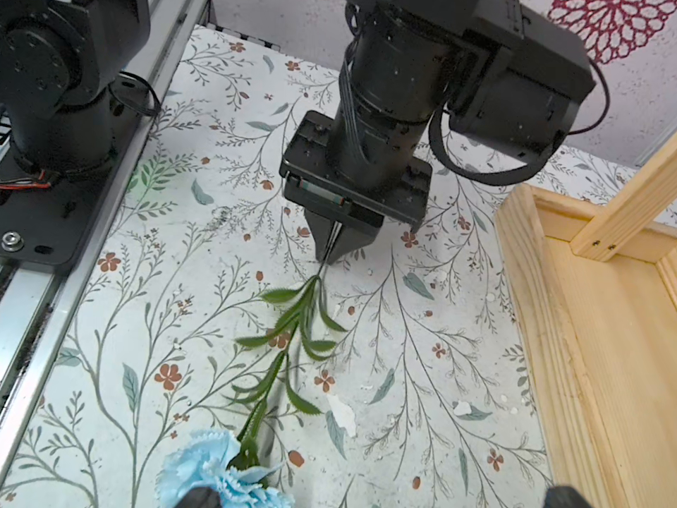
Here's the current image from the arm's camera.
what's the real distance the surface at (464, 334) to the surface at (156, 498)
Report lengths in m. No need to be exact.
roughly 0.26 meters
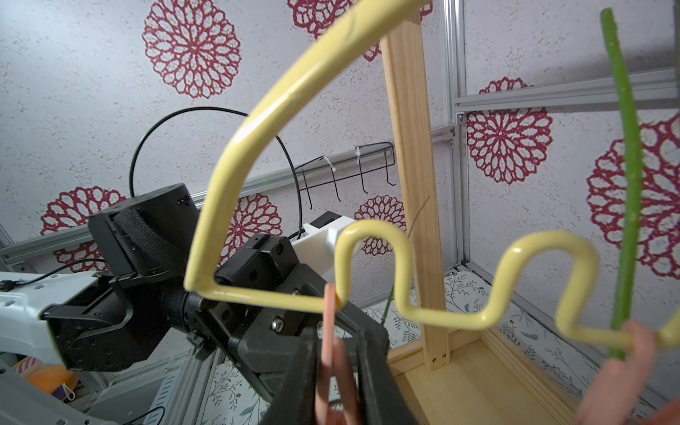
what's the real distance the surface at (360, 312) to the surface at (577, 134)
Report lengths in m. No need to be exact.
roughly 0.48 meters
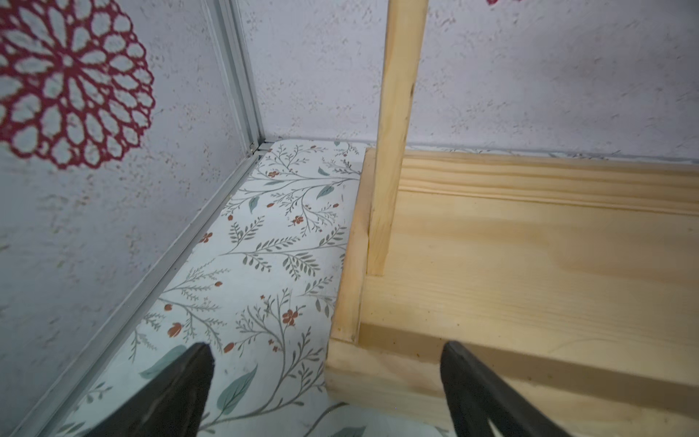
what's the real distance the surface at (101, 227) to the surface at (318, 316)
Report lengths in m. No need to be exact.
roughly 0.24 meters
